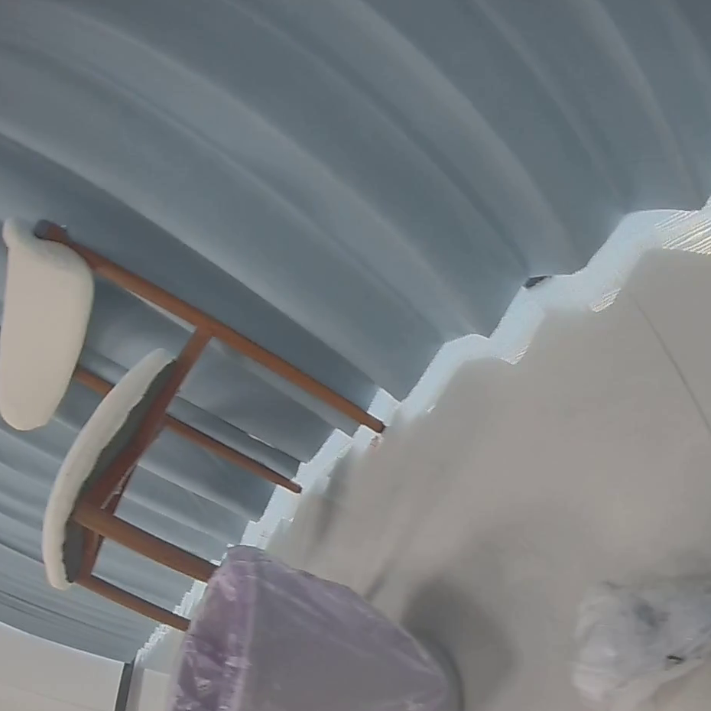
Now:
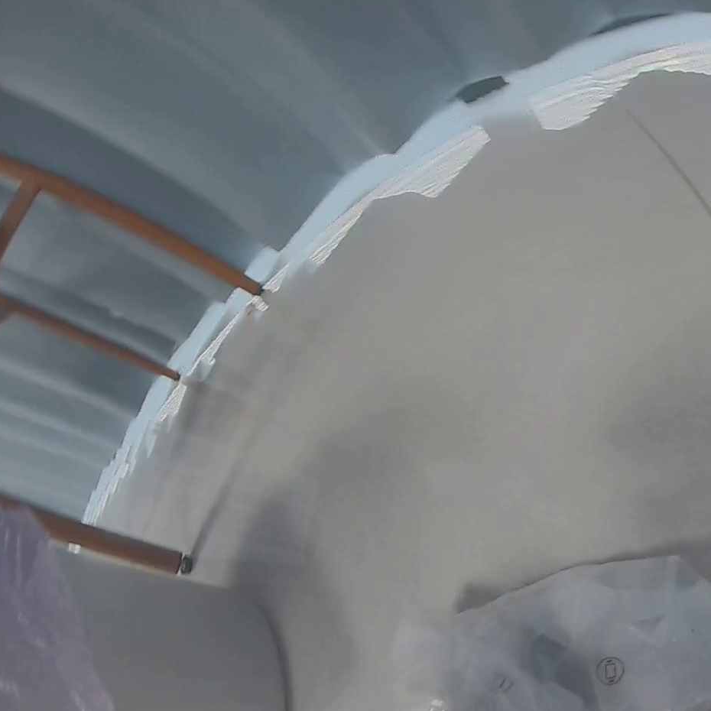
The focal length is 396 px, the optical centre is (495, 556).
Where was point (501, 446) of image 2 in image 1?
[589, 536]
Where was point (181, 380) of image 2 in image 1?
[302, 492]
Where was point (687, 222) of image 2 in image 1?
[675, 402]
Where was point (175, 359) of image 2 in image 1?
[299, 476]
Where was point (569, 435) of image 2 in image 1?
[624, 528]
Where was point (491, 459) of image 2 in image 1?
[585, 543]
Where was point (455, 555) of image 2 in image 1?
[570, 594]
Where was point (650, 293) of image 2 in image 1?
[658, 449]
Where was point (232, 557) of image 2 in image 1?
[402, 617]
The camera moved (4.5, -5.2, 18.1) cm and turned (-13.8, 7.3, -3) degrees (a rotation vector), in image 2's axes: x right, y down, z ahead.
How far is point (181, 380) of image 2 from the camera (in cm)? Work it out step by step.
Same point in image 1: (302, 492)
Lens distortion: too large to triangulate
Estimated depth ≈ 63.4 cm
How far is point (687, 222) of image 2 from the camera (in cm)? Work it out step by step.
Same point in image 1: (675, 402)
Lens distortion: too large to triangulate
Estimated depth ≈ 16.4 cm
